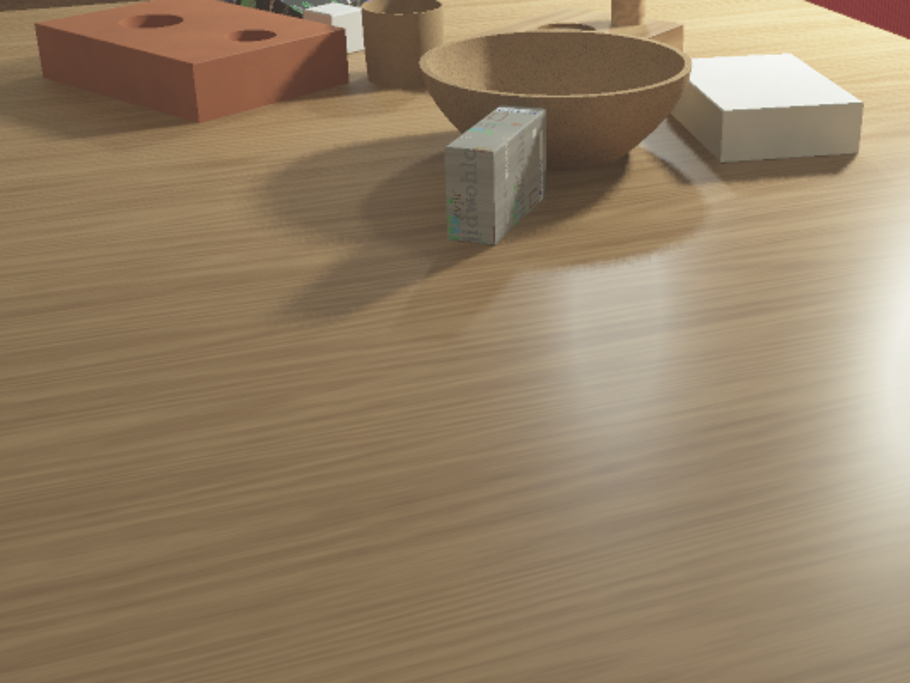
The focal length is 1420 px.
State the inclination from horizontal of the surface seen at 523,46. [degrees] 72
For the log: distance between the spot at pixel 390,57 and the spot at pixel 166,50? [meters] 0.14
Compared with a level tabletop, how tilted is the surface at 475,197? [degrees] 90
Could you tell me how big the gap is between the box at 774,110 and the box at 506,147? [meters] 0.11
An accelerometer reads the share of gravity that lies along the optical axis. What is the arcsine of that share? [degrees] 25
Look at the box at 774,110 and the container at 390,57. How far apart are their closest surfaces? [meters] 0.16
